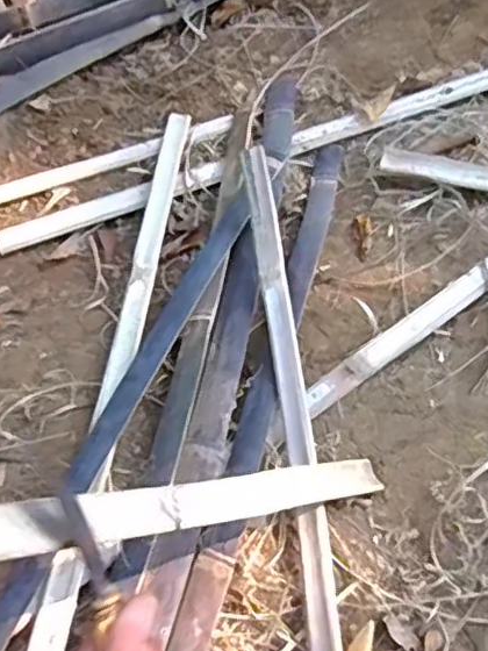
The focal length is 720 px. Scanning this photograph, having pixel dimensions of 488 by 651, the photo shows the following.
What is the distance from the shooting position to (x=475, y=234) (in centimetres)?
87.6

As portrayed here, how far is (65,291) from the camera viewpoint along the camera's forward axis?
0.912 m

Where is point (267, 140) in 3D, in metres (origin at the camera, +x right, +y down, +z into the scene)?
(0.034, -0.253, 0.971)

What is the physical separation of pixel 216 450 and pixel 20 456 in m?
0.215

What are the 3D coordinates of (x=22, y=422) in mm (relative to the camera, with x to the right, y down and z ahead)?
(-239, 105, 823)

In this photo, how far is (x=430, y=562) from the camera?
0.694 m

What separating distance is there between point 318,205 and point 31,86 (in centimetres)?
45.0

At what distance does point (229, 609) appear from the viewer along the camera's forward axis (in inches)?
27.36

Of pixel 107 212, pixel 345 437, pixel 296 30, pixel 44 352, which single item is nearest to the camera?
pixel 345 437

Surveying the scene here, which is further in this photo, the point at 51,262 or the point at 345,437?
the point at 51,262

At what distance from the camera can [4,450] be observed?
2.639 ft

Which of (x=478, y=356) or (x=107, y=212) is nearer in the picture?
(x=478, y=356)

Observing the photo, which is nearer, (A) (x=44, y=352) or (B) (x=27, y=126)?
(A) (x=44, y=352)

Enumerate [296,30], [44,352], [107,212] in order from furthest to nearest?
[296,30] > [107,212] > [44,352]

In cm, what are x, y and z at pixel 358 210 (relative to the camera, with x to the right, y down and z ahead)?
(15.0, -14.9, 91.7)

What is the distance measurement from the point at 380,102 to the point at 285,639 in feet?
2.257

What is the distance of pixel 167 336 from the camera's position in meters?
0.810

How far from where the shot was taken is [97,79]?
1.045 metres

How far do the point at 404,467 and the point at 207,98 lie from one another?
0.586 meters

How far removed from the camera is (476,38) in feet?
3.417

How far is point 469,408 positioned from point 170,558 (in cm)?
34.6

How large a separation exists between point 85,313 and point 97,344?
5.0 cm

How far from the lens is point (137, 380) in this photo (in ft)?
2.581
